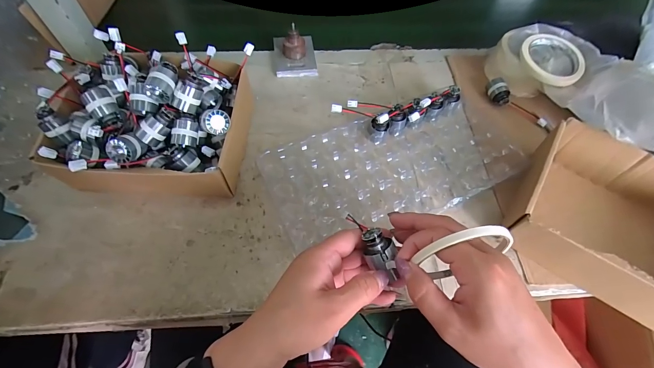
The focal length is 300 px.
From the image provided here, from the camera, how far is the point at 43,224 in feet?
1.218

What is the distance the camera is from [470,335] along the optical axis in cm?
19.8

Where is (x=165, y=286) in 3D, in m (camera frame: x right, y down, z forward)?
(-0.180, 0.114, 0.339)

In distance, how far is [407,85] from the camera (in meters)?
0.520

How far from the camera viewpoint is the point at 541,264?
373mm

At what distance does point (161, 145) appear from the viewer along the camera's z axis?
0.373 m

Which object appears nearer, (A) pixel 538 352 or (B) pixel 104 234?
(A) pixel 538 352

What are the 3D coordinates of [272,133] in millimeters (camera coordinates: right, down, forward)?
(-82, -75, 457)

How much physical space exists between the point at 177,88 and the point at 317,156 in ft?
0.620

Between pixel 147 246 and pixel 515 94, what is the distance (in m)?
0.598

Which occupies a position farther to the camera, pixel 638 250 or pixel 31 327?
pixel 638 250

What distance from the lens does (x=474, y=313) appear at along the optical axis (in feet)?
0.650

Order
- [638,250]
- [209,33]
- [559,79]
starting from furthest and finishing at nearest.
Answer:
[209,33]
[559,79]
[638,250]

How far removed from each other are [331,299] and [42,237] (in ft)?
1.226

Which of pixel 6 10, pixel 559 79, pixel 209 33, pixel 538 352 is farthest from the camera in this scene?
pixel 209 33

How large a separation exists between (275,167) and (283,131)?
2.94 inches

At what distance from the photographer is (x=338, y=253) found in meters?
0.252

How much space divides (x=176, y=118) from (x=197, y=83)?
4.9cm

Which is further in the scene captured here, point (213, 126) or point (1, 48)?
point (1, 48)

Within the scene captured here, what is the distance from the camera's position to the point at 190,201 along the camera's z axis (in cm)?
39.1

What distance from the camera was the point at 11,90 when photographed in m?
0.458

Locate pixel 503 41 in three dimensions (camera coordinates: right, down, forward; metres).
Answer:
(0.292, -0.234, 0.502)

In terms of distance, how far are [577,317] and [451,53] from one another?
0.888 m
